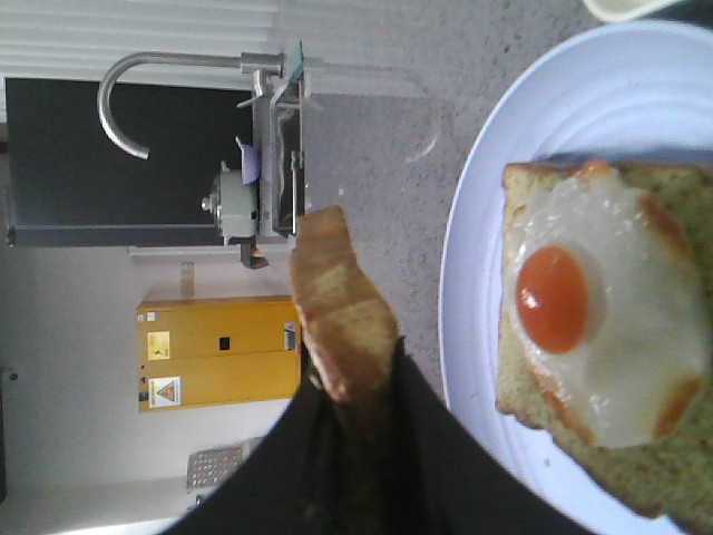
what depth is the fried egg near x=592, y=323 at
Reply in plain English. I'd estimate 18.5 cm.
The bread near x=340, y=323 is how far from the camera? Reply in plain English. Roughly 10.5 cm.
The surface at x=216, y=137 and the surface at x=619, y=181: which is further from the camera? Reply in plain English. The surface at x=216, y=137 is the farther one.
distance the surface at x=619, y=181 and the fried egg near x=592, y=323
Reply in plain English. Approximately 4.8 cm.
